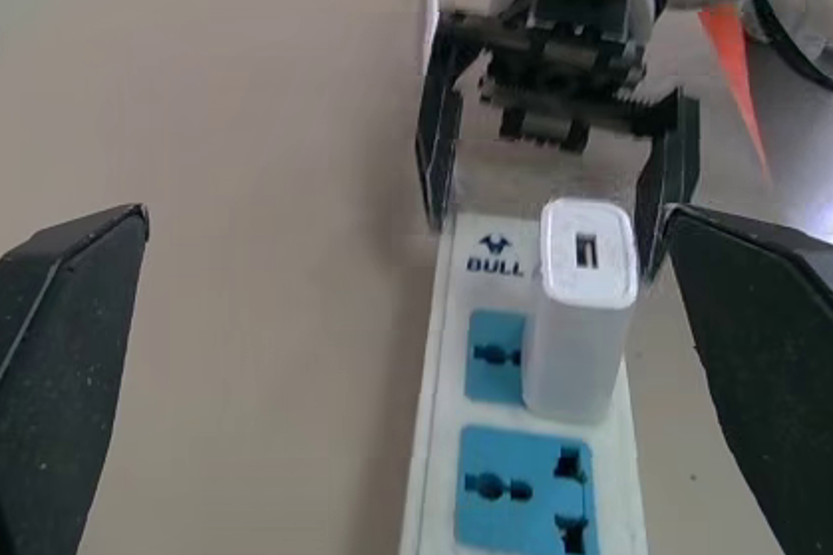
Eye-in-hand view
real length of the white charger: 6.1 cm
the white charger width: 2.4 cm
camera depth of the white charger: 19.3 cm
